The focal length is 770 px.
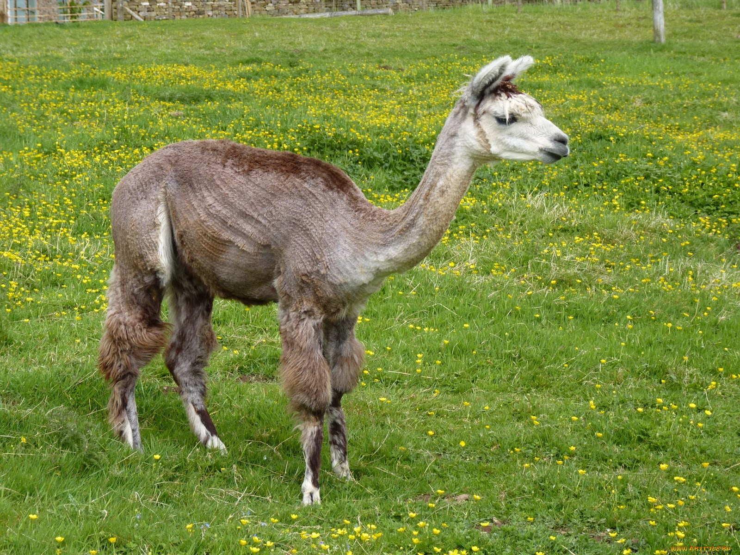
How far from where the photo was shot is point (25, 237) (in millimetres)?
8055

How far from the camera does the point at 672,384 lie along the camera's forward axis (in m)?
6.14

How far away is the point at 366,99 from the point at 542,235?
681cm

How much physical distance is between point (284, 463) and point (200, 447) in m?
0.56

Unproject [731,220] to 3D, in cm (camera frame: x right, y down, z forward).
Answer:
(467, -73, 991)

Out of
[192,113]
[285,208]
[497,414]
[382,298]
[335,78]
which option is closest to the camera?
[285,208]

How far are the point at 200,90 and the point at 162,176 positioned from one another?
981 cm

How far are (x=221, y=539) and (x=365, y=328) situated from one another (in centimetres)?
346

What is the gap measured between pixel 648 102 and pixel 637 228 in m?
7.25

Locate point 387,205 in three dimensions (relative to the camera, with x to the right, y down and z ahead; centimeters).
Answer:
(22, -90, 955)

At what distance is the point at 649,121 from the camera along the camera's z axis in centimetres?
1427

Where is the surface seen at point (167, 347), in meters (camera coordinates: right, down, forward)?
(-1.42, 0.49, 5.38)

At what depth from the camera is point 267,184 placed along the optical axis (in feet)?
15.9

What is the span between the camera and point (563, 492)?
4.61 meters

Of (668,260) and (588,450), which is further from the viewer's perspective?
(668,260)

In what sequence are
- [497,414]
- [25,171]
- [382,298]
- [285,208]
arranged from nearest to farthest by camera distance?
[285,208] → [497,414] → [382,298] → [25,171]

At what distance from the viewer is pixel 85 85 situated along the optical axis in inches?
571

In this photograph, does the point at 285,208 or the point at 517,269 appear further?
the point at 517,269

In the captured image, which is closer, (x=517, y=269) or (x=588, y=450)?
(x=588, y=450)

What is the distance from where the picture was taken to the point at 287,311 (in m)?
4.65

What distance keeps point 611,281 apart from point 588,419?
2728mm

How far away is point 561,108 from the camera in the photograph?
14.3 metres

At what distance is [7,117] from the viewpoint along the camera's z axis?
1216 cm
